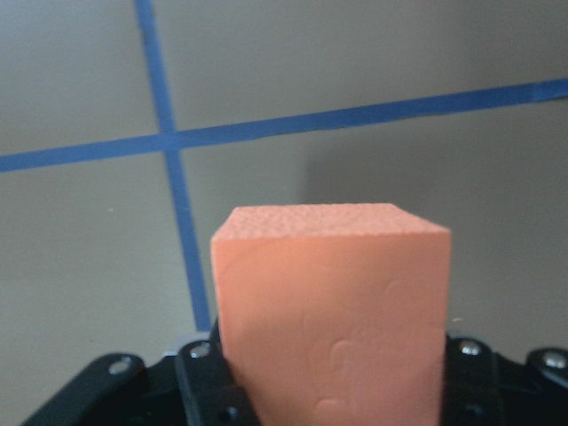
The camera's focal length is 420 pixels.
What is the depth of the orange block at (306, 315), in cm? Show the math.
Real size ≈ 5.8 cm
Endpoints: (219, 315), (445, 315)
Apparent size = 445 - 219 = 226 px
Distance from the camera = focal length * real size / apparent size = 420 * 5.8 / 226 = 10.8 cm
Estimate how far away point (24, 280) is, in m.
0.25
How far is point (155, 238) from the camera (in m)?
0.24
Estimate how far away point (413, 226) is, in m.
0.11
